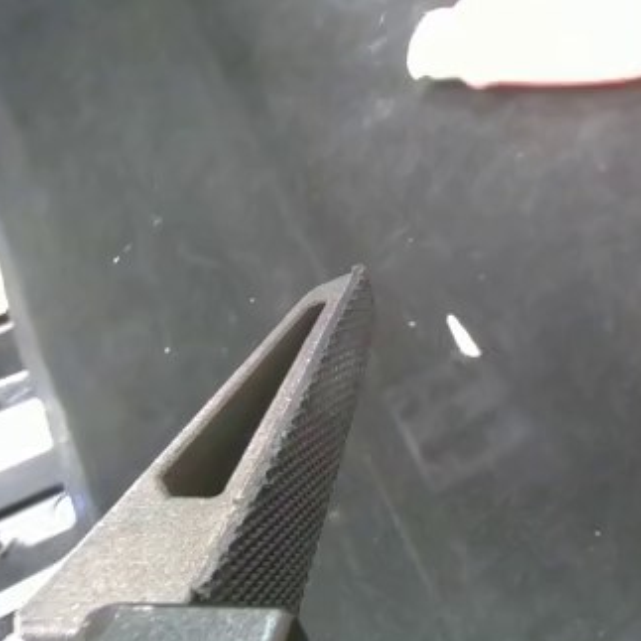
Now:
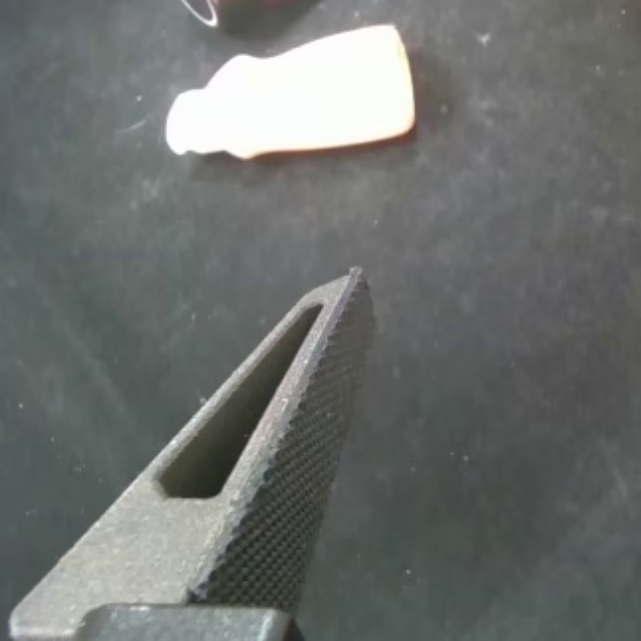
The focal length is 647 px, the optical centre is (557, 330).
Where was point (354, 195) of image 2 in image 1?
[584, 135]
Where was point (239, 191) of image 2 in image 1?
[467, 119]
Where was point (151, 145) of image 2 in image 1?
[390, 65]
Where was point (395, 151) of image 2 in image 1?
[633, 93]
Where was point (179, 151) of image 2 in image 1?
[416, 76]
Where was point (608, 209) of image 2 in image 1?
out of view
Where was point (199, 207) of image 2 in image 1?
[428, 131]
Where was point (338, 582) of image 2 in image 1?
[525, 528]
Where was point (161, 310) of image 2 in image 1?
[383, 229]
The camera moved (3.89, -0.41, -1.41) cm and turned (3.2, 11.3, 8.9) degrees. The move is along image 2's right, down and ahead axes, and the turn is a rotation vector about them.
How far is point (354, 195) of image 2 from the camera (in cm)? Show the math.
Same point in image 1: (584, 135)
Lens distortion: small
Without the rotation = (584, 135) rotated by (-3.2, -11.3, -8.9) degrees = (429, 179)
Parallax in x = 429 - 354 = 75 px
Pixels from centre = 429 - 557 = -128 px
Depth = (focal length · move right - pixels from centre · move ahead) / parallax = (647 · 3.89 - (-128) · (-1.41)) / 75 = (2516.83 - 180.48) / 75 = 2336.35 / 75 = 31.2 cm
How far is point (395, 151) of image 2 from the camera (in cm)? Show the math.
Same point in image 1: (633, 93)
Lens distortion: small
Without the rotation = (633, 93) rotated by (-3.2, -11.3, -8.9) degrees = (471, 134)
Parallax in x = 471 - 395 = 76 px
Pixels from centre = 471 - 557 = -86 px
Depth = (focal length · move right - pixels from centre · move ahead) / parallax = (647 · 3.89 - (-86) · (-1.41)) / 76 = (2516.83 - 121.26) / 76 = 2395.57 / 76 = 31.5 cm
